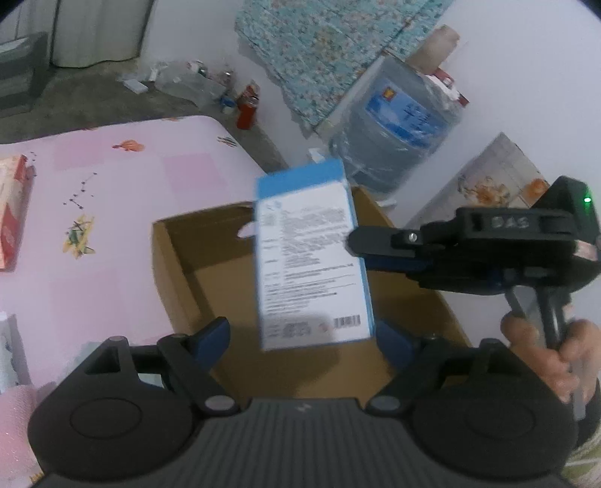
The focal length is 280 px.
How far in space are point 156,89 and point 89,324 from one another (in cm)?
169.2

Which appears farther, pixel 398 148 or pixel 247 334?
pixel 398 148

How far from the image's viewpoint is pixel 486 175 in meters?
0.532

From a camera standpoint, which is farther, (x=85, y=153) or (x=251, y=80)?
(x=251, y=80)

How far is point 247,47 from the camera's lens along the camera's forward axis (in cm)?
138.7

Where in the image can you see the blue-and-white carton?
(314,259)

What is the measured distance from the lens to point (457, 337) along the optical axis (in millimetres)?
328

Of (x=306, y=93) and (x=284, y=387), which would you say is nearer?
(x=284, y=387)

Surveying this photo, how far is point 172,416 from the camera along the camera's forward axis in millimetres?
51

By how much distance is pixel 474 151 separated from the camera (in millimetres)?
677

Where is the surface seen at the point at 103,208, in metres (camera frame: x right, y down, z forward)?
(-0.283, -0.068, 0.319)

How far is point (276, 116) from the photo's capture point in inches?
52.77

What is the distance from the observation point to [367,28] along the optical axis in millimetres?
787

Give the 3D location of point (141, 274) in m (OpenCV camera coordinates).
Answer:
(-0.199, 0.023, 0.302)

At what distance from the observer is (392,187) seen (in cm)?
80.5

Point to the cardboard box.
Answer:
(181, 269)

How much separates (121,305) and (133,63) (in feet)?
6.961

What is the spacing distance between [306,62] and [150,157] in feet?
3.316

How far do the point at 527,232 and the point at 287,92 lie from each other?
1372 mm
